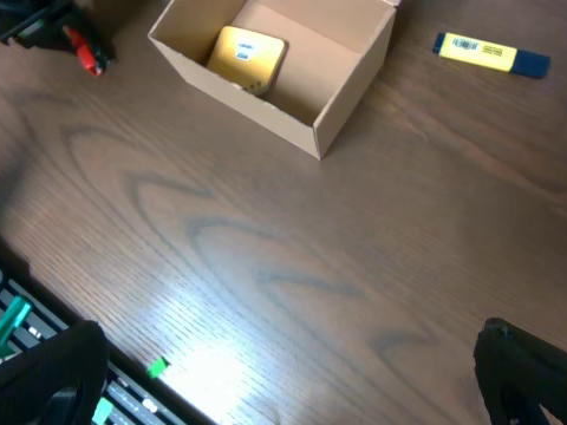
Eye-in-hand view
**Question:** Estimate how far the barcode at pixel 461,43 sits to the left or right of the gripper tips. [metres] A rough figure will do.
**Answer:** right: 0.19

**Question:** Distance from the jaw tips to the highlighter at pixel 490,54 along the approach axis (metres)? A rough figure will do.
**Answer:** 0.37

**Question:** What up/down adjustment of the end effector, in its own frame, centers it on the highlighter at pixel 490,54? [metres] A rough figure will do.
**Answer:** up: 0.05

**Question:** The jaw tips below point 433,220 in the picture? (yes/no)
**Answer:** yes

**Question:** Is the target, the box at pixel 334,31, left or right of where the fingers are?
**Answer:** right

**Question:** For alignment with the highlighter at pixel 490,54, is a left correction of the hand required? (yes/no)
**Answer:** no

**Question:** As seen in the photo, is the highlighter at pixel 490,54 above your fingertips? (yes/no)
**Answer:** yes

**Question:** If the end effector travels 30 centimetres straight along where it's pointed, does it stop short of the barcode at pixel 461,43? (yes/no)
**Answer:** yes

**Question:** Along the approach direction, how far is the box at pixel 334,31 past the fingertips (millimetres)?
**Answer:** 395

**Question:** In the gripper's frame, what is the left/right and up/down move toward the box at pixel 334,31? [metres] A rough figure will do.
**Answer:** right: 0.05, then up: 0.08

